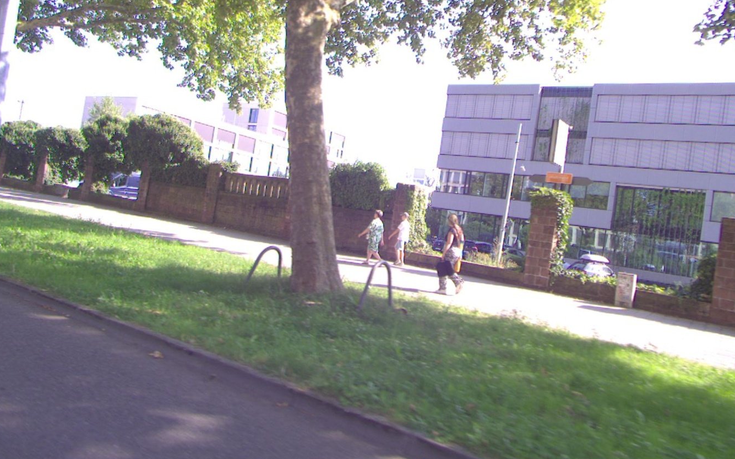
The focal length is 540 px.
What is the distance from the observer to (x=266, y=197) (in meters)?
21.5

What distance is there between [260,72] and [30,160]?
18.9 metres

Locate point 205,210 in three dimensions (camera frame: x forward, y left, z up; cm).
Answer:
(2327, 669, 79)

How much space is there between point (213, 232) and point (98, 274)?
1206 centimetres

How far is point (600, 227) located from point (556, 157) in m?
34.3

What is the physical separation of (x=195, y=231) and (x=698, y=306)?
1518 cm

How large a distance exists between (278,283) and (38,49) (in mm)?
24603

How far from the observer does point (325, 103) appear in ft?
27.4

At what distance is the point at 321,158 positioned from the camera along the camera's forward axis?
8.16m

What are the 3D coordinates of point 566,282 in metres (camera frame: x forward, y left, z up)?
(14.51, -5.44, -1.38)

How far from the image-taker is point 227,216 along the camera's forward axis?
22635 millimetres

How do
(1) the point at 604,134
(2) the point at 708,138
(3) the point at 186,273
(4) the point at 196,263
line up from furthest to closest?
1. (1) the point at 604,134
2. (2) the point at 708,138
3. (4) the point at 196,263
4. (3) the point at 186,273

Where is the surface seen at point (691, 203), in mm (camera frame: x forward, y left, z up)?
(42153, -26325, 1997)

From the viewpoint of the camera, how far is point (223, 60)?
66.8 ft

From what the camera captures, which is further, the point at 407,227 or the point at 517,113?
the point at 517,113

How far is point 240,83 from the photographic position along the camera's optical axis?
23278 millimetres

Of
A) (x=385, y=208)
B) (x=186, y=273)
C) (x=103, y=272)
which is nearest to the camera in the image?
(x=103, y=272)

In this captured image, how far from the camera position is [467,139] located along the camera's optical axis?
54256 mm

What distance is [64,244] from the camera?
34.6ft

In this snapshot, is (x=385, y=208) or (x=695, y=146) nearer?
(x=385, y=208)

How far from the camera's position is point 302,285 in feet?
26.2

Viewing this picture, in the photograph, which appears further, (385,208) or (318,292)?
(385,208)

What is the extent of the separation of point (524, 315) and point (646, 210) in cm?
4036
